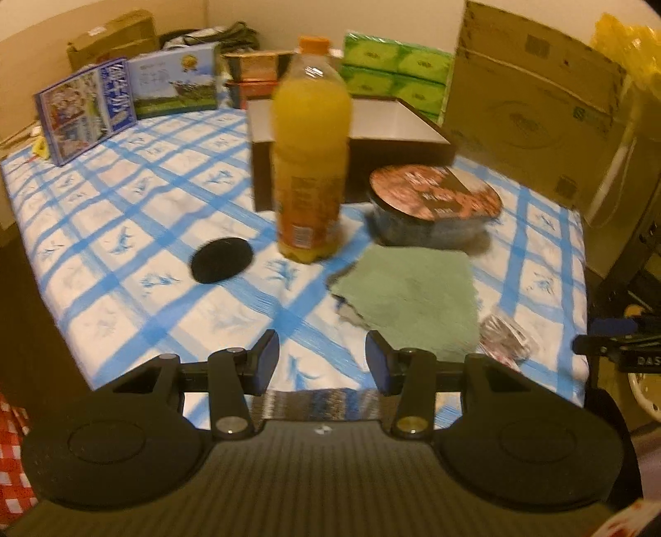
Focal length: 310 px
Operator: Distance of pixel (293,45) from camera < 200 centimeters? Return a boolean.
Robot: True
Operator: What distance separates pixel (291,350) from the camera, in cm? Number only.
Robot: 31.6
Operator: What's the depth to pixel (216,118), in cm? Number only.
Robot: 74.9
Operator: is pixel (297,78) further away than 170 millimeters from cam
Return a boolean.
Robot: True
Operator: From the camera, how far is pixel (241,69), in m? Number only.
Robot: 0.722
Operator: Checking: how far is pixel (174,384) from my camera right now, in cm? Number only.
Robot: 7.8
